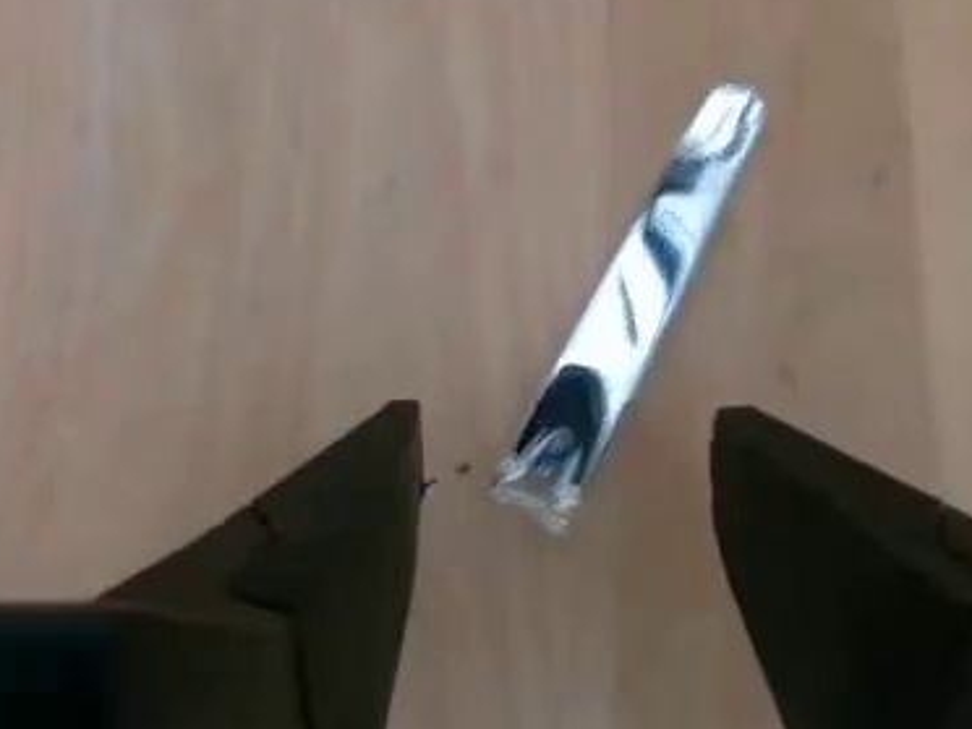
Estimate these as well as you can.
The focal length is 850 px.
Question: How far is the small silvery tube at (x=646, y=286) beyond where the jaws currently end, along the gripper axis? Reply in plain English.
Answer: The axial distance from the jaws to the small silvery tube at (x=646, y=286) is 1.1 inches.

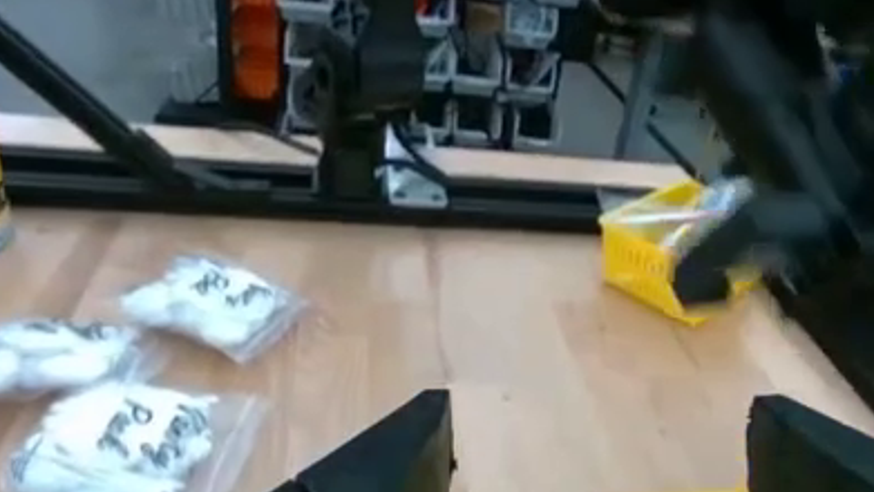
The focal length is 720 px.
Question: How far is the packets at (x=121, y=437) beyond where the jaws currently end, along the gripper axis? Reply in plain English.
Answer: The axial distance from the jaws to the packets at (x=121, y=437) is 8.4 inches.

